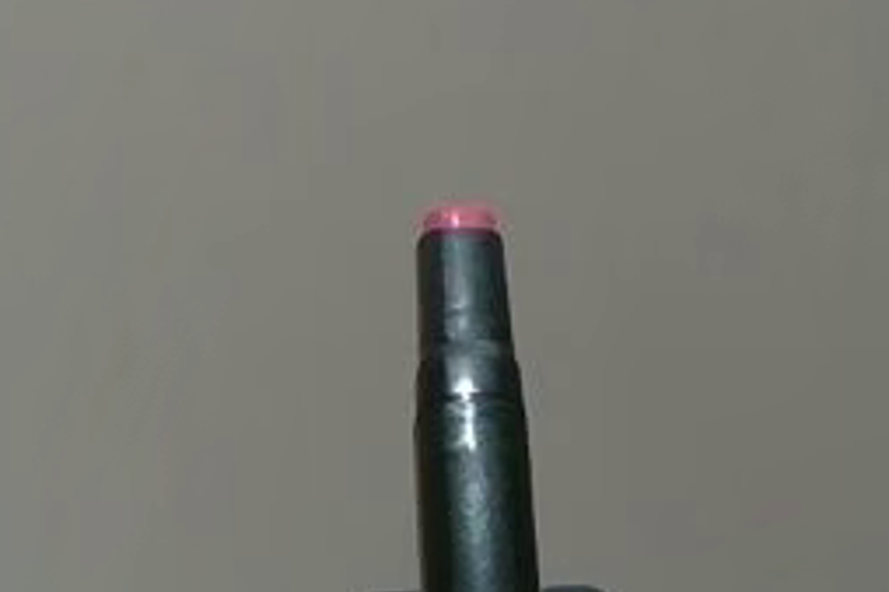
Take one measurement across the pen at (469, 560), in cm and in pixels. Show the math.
Physical size ≈ 1.3 cm
Endpoints: (421, 563), (536, 557)
Apparent size = √((536 − 421)² + (563 − 557)²) = 115 px
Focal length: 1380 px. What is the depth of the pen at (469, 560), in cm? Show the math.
Depth = focal length × physical size / apparent size = 1380 × 1.3 / 115 = 15.6 cm
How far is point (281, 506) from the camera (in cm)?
32.3
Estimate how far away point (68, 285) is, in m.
0.341
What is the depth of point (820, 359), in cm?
28.1
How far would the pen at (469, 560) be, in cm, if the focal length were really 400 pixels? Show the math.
Depth = focal length × physical size / apparent size = 400 × 1.3 / 115 = 4.5 cm
